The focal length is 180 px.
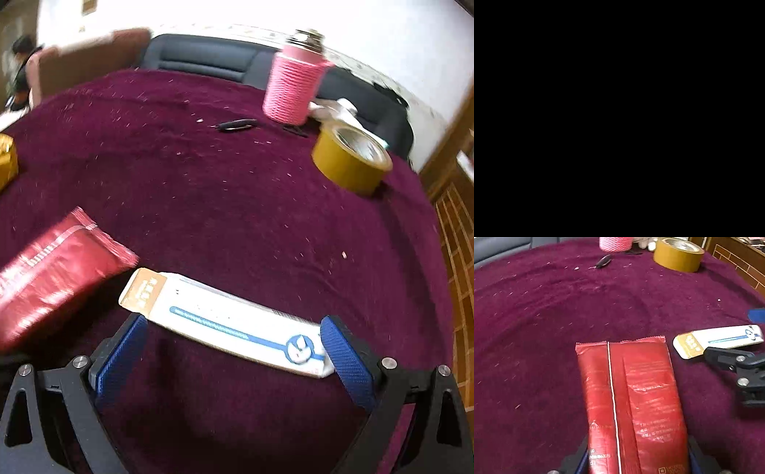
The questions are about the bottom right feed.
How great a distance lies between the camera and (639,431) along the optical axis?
101 mm

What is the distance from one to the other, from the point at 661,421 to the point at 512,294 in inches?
11.98

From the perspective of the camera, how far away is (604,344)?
0.157 m

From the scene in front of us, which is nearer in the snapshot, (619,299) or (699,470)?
(699,470)

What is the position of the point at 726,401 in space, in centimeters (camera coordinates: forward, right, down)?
(14.7, 10.0, 4.0)

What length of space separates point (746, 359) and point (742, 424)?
69 millimetres

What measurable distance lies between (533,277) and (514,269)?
4.37 inches

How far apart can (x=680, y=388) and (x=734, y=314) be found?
19.7 cm

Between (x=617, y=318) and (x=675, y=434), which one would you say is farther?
(x=617, y=318)

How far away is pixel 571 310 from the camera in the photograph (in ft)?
0.743

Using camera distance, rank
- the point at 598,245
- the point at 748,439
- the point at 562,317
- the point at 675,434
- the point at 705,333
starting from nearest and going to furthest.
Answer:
the point at 675,434 < the point at 748,439 < the point at 705,333 < the point at 562,317 < the point at 598,245

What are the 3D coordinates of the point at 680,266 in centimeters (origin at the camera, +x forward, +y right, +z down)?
(34.3, 12.0, -19.4)

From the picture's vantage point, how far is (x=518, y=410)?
5.31 inches

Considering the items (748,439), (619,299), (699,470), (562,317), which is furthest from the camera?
(619,299)

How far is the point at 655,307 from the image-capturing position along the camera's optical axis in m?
0.240

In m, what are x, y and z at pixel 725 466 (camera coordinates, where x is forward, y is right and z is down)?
(0.107, 0.083, 0.085)

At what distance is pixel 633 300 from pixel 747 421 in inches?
8.02

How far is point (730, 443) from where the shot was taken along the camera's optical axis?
120 millimetres

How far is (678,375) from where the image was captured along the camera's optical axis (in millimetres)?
165

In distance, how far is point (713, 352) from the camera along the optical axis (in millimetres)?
149

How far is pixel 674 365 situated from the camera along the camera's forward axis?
0.568ft

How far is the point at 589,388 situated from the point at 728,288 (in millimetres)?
360

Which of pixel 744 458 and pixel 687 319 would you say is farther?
pixel 687 319
